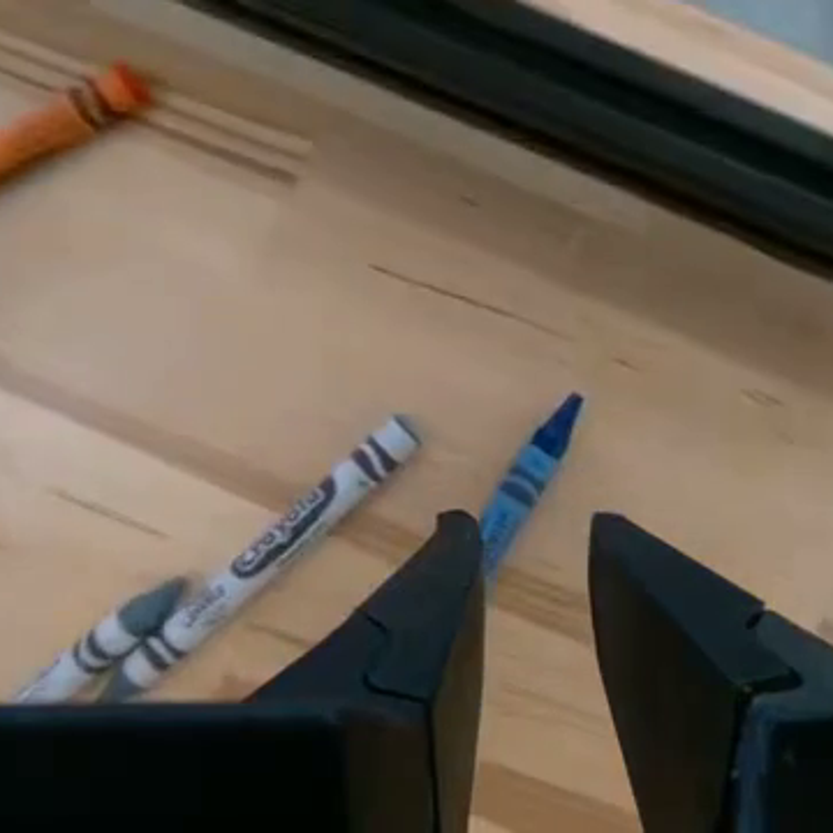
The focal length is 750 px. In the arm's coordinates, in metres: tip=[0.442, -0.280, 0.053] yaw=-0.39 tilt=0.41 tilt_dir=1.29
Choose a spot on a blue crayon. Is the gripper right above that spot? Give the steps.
Blue crayon: at (528, 473)
Where the gripper would land: (536, 513)
Offset right in the image ≈ -0.001 m
Offset up in the image ≈ 0.008 m
Image right, in the arm's axes = (cos(yaw), sin(yaw)) = (cos(-0.39), sin(-0.39)) = (0.925, -0.380)
Image up, in the arm's axes = (-sin(yaw), cos(yaw)) = (0.380, 0.925)
Move = offset right · image right + offset up · image up = -0.001 · (0.925, -0.380) + 0.008 · (0.380, 0.925) = (0.002, 0.008) m
Target = tip + move = (0.442, -0.280) + (0.002, 0.008) = (0.444, -0.272) m
Distance to move = √(0.002² + 0.008²) = 0.008 m
Lined up (within 0.02 m)? 0.008 < 0.02, so yes
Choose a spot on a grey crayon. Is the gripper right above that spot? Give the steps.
Grey crayon: at (288, 537)
Where the gripper would land: (536, 513)
Offset right in the image ≈ -0.053 m
Offset up in the image ≈ -0.006 m
Image right, in the arm's axes = (cos(yaw), sin(yaw)) = (cos(-0.39), sin(-0.39)) = (0.925, -0.380)
Image up, in the arm's axes = (-sin(yaw), cos(yaw)) = (0.380, 0.925)
Move = offset right · image right + offset up · image up = -0.053 · (0.925, -0.380) + (-0.006) · (0.380, 0.925) = (-0.051, 0.015) m
Target = tip + move = (0.442, -0.280) + (-0.051, 0.015) = (0.391, -0.265) m
Distance to move = √((-0.051)² + 0.015²) = 0.053 m
Lined up (within 0.02 m)? 0.053 ≥ 0.02, so no
